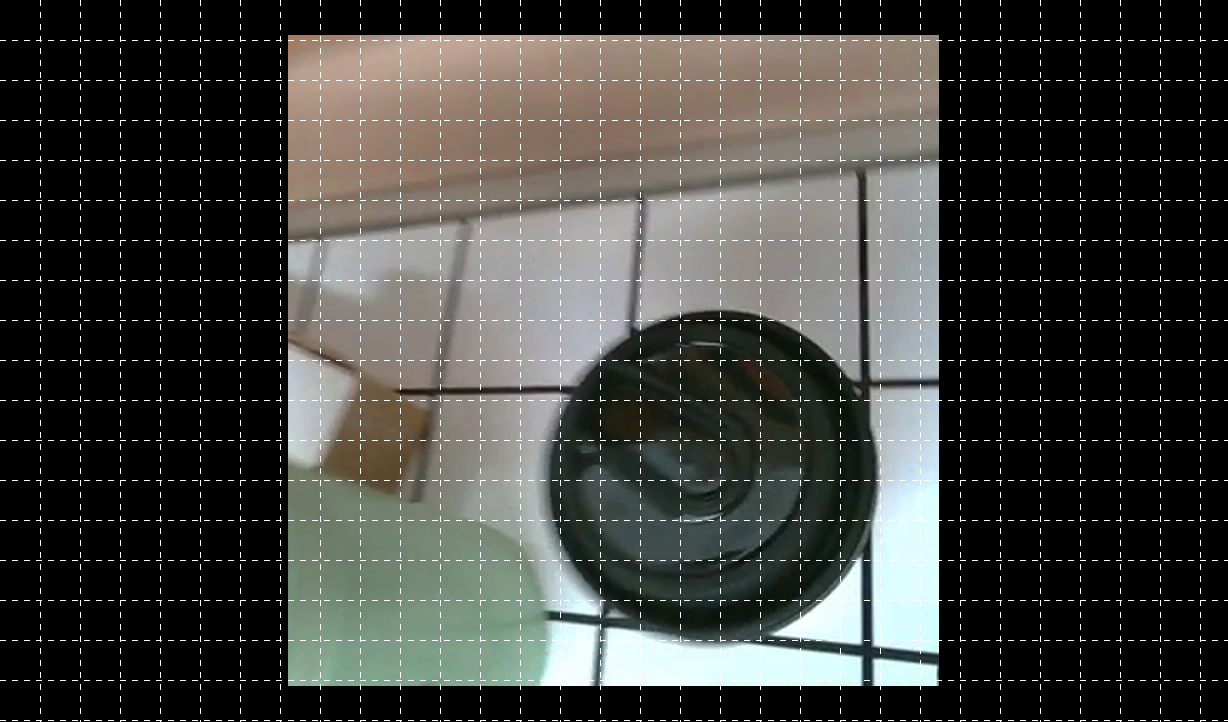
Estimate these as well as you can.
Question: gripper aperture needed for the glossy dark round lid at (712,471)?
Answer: 0.081 m

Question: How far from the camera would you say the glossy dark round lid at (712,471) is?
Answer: 0.188 m

